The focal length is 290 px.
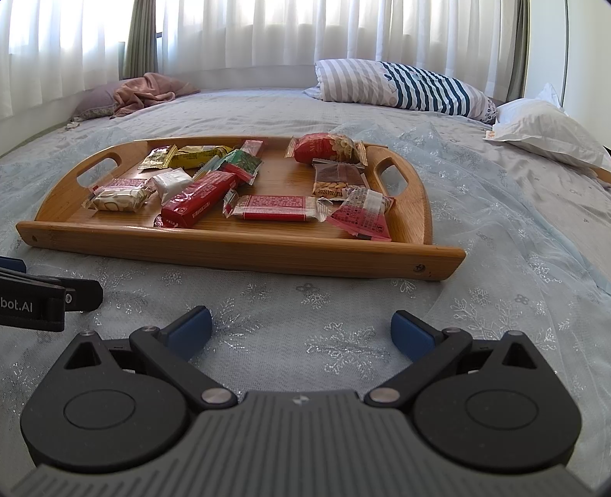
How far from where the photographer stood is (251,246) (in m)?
0.167

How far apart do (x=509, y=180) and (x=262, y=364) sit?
0.391 metres

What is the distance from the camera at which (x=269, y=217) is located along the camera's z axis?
0.214m

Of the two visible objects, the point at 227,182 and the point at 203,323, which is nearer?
the point at 203,323

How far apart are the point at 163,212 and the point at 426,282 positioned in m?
0.193

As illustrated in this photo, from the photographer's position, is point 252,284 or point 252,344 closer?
point 252,344

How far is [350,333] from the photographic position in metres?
0.143

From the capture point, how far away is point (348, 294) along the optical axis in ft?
0.546

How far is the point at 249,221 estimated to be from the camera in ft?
0.708

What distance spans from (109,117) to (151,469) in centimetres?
124.9

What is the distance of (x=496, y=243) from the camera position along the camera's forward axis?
0.210 m

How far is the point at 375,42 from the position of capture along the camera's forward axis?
127.4 centimetres

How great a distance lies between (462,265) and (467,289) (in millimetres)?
25

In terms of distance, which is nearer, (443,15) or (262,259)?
(262,259)

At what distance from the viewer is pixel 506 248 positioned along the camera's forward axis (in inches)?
8.16

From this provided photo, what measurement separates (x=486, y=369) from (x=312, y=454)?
52 mm

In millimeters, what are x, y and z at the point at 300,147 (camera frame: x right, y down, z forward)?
(-6, -111, 304)

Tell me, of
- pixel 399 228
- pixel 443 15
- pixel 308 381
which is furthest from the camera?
pixel 443 15

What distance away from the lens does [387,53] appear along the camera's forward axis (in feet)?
4.258

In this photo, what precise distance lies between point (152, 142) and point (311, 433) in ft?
1.430

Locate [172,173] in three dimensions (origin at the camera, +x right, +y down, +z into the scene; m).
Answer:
(-0.125, -0.070, 0.244)

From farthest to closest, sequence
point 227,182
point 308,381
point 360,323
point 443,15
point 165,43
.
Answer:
point 165,43 → point 443,15 → point 227,182 → point 360,323 → point 308,381

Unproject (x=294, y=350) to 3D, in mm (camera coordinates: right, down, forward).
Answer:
(-5, 49, 133)
